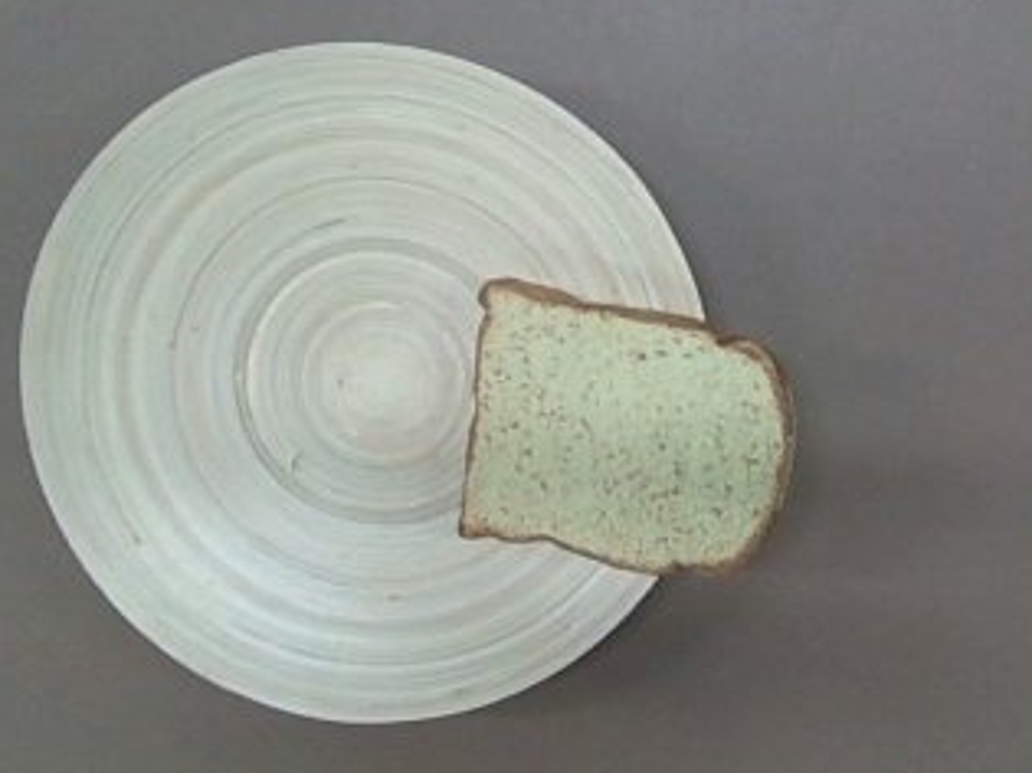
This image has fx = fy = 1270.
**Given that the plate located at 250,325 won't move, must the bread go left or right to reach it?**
left

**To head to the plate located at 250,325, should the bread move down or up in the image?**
up

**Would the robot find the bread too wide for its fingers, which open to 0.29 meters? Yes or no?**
no

